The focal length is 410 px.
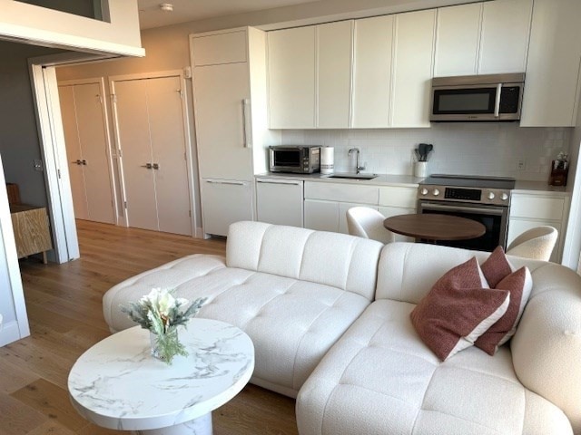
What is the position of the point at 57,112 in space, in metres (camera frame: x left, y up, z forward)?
(2.44, 1.10, 4.27)

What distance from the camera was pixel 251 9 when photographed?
4.38 m

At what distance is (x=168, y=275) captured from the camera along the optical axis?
9.18 ft

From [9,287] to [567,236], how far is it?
4250mm

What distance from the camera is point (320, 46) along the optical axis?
4344 millimetres

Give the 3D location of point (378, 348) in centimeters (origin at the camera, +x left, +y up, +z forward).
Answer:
(-39, -59, 183)

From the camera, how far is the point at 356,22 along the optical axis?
413 centimetres

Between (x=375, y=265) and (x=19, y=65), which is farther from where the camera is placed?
(x=19, y=65)

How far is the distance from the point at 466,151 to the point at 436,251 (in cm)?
232

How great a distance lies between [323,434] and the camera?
155 centimetres

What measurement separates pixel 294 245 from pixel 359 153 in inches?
93.1

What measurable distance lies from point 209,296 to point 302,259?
0.64m

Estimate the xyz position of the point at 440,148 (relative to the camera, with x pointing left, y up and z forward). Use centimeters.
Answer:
(-160, 74, 433)

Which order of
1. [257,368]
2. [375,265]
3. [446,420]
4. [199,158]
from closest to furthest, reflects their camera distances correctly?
[446,420] → [257,368] → [375,265] → [199,158]

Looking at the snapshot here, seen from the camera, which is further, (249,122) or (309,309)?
(249,122)

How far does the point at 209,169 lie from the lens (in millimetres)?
5078

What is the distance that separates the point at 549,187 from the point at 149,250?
14.0 feet

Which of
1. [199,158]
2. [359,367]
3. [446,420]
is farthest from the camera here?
[199,158]

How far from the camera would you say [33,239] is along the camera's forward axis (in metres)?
4.24

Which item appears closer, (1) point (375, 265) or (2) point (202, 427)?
(2) point (202, 427)

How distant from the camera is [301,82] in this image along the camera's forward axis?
14.9 ft

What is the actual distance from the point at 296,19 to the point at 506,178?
2675mm

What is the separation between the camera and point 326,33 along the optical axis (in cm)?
429
